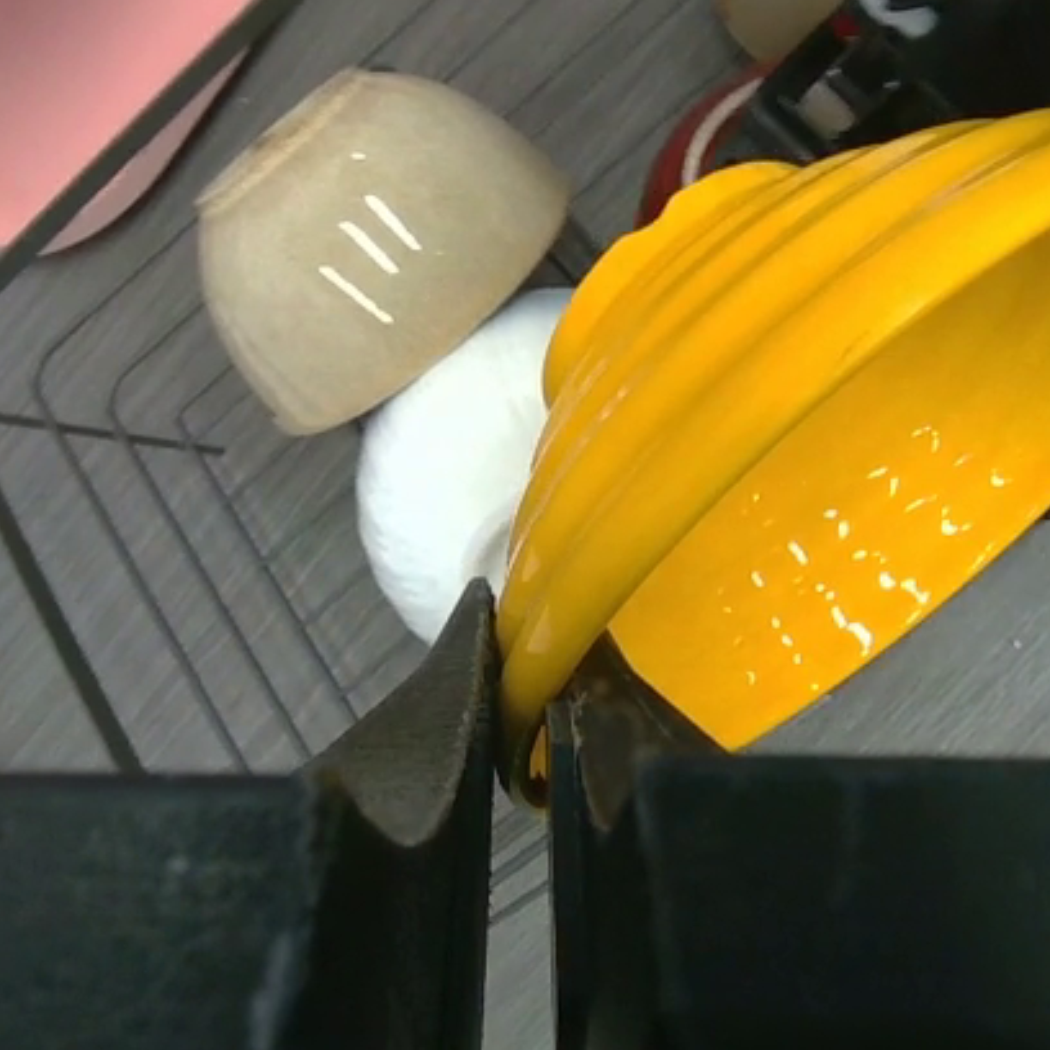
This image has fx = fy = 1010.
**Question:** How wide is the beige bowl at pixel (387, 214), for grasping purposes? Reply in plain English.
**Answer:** 9.2 centimeters wide.

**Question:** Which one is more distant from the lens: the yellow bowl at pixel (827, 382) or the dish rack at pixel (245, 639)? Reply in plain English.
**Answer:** The dish rack, by depth.

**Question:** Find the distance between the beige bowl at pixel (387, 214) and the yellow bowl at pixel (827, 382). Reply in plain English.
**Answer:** My estimate is 18.4 centimeters.

